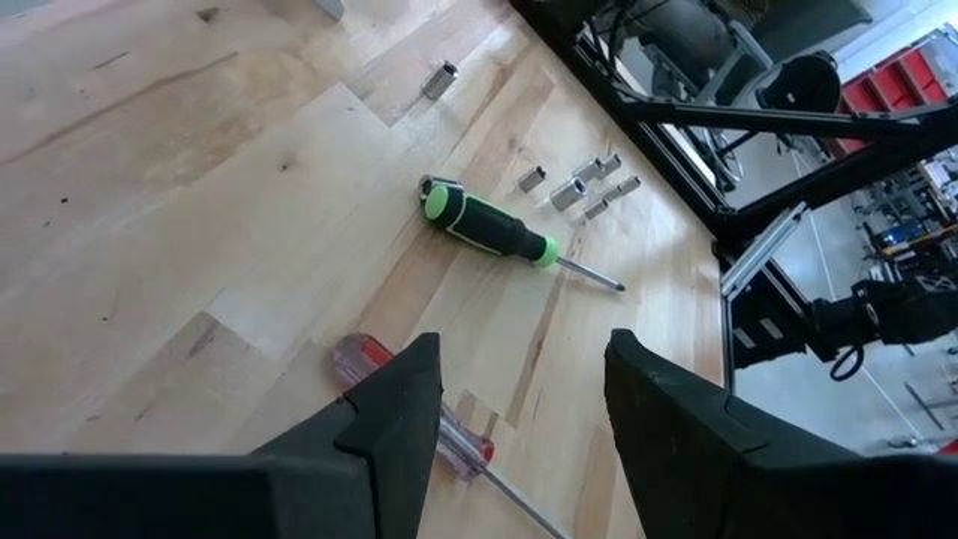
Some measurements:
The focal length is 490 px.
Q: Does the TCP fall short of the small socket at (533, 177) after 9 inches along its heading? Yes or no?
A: Yes
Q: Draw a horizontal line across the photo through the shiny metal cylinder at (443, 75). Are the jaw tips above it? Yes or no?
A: No
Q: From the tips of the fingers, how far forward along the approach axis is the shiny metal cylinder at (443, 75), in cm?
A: About 31.6 centimetres
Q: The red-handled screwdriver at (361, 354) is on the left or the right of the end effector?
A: Left
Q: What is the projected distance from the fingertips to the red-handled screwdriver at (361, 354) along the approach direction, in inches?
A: About 4.3 inches
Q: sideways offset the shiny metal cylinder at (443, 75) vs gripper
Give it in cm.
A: 4.2 centimetres to the left
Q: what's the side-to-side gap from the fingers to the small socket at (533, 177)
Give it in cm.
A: 3.1 centimetres to the right
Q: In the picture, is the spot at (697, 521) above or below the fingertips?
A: Below
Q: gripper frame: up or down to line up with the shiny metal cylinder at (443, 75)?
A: Up
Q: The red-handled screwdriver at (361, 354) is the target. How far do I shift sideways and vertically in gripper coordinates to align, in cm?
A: 6.8 centimetres to the left; 6.0 centimetres down
